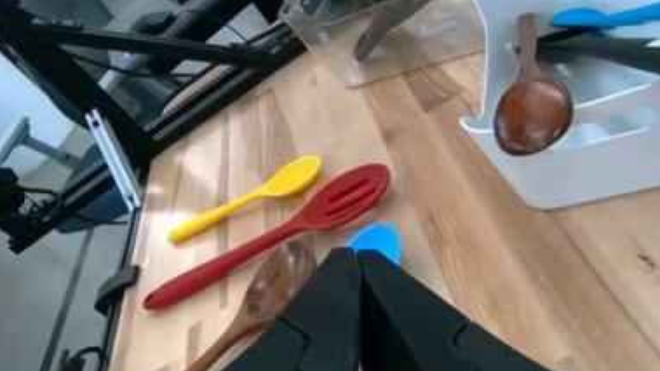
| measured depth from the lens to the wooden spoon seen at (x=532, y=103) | 29.7 cm |
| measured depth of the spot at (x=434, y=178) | 44.4 cm |
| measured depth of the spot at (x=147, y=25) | 101.7 cm |
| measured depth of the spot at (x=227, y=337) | 43.7 cm |
